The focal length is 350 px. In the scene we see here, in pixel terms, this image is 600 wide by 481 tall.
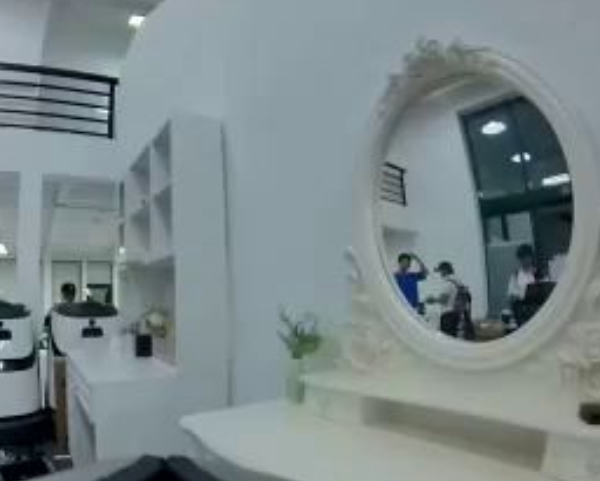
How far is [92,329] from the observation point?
7.762 feet

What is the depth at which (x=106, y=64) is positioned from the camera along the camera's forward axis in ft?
12.55

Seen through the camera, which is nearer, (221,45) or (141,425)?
(141,425)

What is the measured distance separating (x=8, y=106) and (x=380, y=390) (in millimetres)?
4273

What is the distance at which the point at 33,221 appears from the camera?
9.373 ft

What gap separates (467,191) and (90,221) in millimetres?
4514

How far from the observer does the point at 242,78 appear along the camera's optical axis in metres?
1.59

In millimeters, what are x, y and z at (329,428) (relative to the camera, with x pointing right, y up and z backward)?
(91, -438, -808)

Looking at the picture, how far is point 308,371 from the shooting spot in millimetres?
1025

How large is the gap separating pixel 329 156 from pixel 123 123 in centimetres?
297.2

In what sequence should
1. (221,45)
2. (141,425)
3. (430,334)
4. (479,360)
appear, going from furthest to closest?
(221,45)
(141,425)
(430,334)
(479,360)

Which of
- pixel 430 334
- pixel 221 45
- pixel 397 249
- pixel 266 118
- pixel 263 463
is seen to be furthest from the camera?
pixel 221 45

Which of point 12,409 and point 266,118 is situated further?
point 12,409

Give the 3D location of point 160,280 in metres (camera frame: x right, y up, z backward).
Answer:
(-0.773, -0.221, -1.887)

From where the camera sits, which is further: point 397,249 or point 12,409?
point 12,409

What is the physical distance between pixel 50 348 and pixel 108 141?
2381mm

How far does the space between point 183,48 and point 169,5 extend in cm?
63.5

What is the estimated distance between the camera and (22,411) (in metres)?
1.88

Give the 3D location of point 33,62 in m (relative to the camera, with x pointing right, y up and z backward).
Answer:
(-2.929, 2.269, -3.211)

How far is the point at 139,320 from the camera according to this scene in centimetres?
186.4

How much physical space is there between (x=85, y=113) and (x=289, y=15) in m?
3.19

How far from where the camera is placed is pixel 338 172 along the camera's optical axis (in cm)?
115.6

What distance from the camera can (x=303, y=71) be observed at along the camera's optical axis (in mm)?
1292
